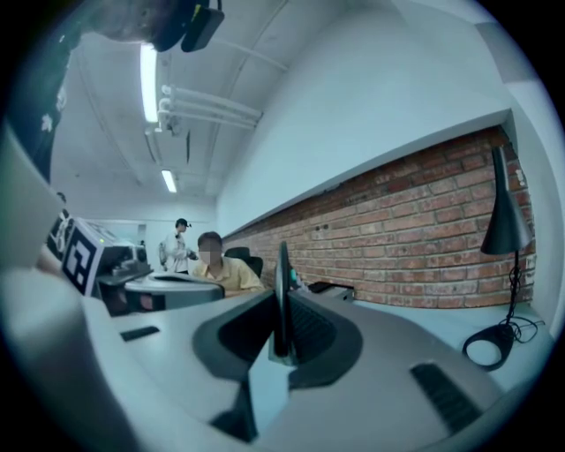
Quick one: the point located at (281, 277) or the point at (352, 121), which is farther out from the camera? the point at (352, 121)
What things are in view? In view are desks, a lamp, a cube with a black-and-white marker, two people, a brick wall, ceiling lights and pipes.
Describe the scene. This is a wide fisheye view of an office with light-coloured desks, white walls and a stretch of exposed brick. One person sits at a desk in the background while another stands behind. Ceiling lights and pipes are visible overhead.
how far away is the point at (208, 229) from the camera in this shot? 424 centimeters
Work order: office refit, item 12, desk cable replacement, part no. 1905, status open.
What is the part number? The part number is 1905.
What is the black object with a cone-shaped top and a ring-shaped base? It is a desk lamp.
